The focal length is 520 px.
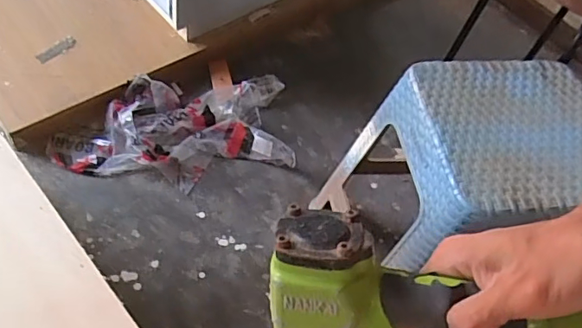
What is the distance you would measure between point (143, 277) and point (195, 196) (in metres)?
0.222

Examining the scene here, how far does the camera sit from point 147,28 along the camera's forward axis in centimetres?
128.7

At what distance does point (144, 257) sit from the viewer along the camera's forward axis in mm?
1033

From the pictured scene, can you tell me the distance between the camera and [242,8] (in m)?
1.532

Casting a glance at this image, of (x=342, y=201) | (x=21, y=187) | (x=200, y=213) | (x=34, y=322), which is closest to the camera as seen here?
(x=34, y=322)

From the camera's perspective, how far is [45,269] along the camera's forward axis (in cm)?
40.5

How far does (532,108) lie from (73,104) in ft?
3.040

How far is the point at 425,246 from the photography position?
0.758 m

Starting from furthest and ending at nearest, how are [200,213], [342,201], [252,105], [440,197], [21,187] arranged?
[252,105]
[200,213]
[342,201]
[440,197]
[21,187]

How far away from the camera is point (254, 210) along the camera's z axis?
1145 mm

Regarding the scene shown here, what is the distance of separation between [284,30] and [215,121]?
14.09 inches

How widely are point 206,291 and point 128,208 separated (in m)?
0.254

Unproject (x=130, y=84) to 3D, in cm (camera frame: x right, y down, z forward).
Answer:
(-38.4, -18.8, 121.4)

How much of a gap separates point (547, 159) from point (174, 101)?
0.823 m

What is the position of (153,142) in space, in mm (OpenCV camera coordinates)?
(-322, -49, 1184)

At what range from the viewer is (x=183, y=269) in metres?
1.034

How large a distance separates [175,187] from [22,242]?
2.393ft

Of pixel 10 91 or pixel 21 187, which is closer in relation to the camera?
pixel 21 187

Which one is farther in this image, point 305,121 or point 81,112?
point 305,121

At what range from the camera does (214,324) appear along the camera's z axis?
0.974 meters

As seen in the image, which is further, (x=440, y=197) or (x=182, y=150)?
(x=182, y=150)

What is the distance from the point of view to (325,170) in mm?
1250

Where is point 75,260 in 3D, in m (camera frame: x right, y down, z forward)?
(-0.182, 0.082, 0.414)
